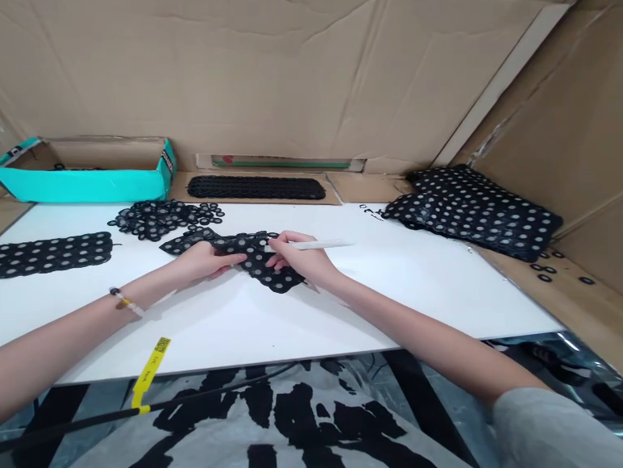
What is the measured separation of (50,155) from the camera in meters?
0.511

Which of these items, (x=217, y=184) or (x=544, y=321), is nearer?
(x=544, y=321)

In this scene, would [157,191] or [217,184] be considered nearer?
[157,191]

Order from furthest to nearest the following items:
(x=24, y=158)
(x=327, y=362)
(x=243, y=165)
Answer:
(x=243, y=165)
(x=24, y=158)
(x=327, y=362)

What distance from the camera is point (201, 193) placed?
1.809 feet

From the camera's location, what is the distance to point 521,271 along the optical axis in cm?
52.9

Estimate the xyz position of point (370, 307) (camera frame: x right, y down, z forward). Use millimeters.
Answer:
(70, 122, 335)

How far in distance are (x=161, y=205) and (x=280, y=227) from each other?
248 mm

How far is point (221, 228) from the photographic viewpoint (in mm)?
482

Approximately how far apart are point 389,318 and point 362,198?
1.418 feet

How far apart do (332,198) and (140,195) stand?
42.3 centimetres

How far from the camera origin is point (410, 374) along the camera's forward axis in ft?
1.411

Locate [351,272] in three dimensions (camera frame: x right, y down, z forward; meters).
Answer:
(0.067, 0.089, 0.468)

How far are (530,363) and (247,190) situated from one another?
4.639ft

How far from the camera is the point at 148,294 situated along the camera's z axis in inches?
10.97

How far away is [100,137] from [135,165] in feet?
0.315

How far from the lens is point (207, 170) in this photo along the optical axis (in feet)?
2.123

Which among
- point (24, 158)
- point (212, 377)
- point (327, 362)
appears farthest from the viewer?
point (24, 158)

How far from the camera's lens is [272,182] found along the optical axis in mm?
634

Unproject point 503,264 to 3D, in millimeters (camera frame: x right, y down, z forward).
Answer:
(345, 75, 539)

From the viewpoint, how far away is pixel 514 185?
68.8 centimetres

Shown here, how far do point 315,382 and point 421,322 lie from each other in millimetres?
167
